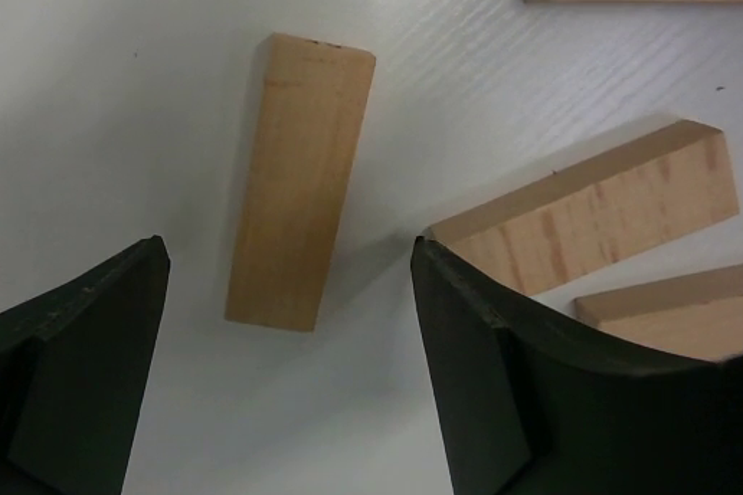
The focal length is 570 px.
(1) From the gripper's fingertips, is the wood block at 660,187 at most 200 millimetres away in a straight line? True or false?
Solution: true
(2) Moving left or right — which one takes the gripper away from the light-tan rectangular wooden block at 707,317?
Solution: left
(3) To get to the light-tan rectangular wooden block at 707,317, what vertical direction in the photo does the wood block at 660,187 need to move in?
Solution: down
